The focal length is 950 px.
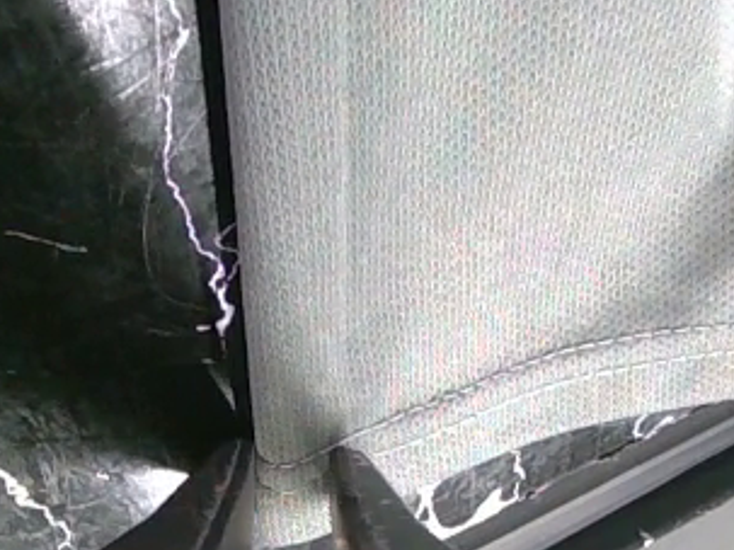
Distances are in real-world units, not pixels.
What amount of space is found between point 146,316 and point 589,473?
0.415ft

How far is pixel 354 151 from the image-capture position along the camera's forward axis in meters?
0.123

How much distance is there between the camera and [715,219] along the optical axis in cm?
16.4

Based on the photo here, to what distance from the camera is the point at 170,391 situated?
134mm

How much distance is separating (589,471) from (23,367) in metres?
0.138

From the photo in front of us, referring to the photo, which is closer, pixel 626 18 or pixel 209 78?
pixel 209 78

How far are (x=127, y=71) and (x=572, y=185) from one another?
7.1cm

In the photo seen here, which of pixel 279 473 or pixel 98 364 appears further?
pixel 279 473

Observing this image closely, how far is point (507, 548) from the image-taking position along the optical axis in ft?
0.718

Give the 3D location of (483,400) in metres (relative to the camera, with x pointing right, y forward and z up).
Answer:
(0.020, 0.162, -0.022)

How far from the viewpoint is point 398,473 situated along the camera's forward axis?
0.526 ft

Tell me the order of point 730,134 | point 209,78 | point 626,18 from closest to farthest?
1. point 209,78
2. point 626,18
3. point 730,134

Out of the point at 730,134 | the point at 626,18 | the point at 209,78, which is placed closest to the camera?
the point at 209,78

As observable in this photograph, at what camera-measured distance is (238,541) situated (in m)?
0.128

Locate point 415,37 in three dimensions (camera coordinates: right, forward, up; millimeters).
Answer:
(6, 119, 29)

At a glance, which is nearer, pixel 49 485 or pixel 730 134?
pixel 49 485

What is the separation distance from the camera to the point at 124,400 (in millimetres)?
130

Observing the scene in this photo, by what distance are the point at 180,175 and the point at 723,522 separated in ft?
0.658

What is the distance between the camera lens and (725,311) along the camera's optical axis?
172 mm

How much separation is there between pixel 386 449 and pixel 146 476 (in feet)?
0.132

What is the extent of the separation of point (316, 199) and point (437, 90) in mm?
21

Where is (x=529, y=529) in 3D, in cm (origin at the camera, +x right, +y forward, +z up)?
(3.7, 21.7, -5.9)

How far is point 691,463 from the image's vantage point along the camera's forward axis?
0.250 meters
